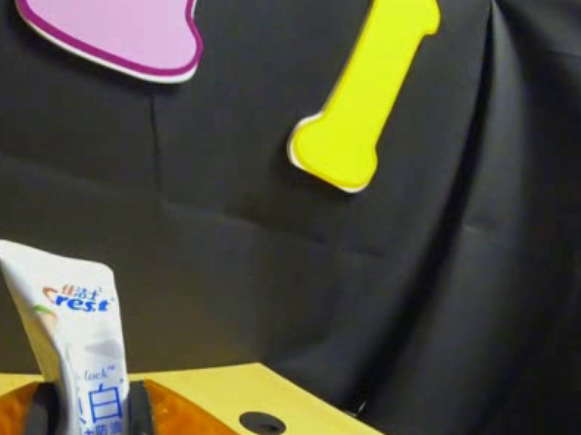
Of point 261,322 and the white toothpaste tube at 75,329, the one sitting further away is point 261,322.
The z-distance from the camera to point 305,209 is 49 cm.
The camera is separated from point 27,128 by 26 cm.
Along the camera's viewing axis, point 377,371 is 76 cm out.
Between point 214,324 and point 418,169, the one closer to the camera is point 214,324.
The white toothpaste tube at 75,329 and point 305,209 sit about 38 cm from each other.
